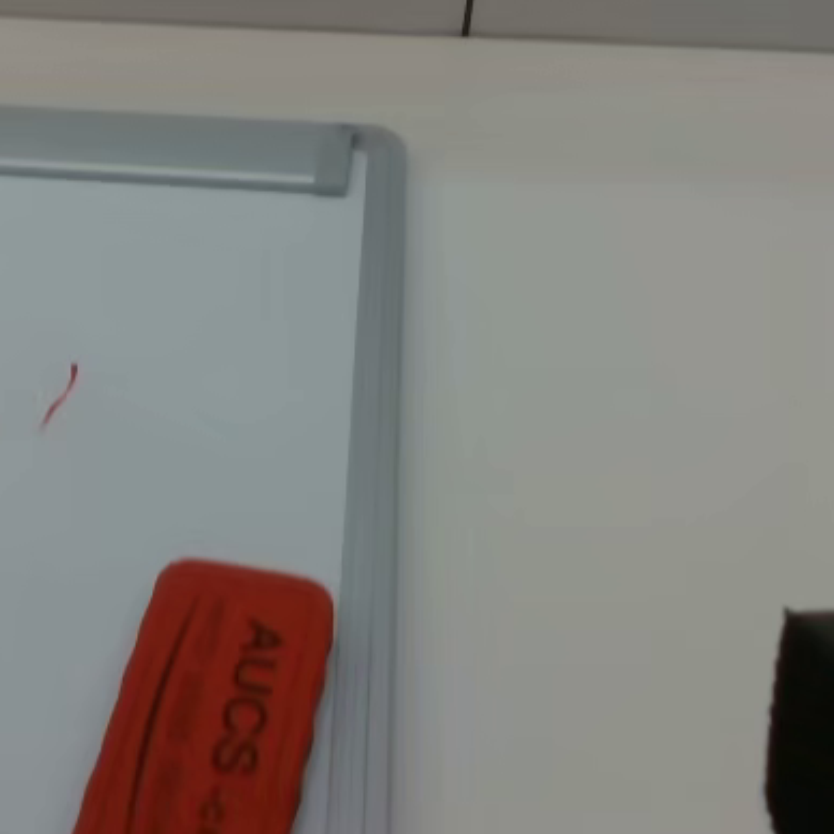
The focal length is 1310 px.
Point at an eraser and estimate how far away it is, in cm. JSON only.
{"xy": [207, 721], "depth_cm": 38.1}
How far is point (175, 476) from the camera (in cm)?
46.3
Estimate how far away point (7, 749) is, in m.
0.40
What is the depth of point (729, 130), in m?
0.61
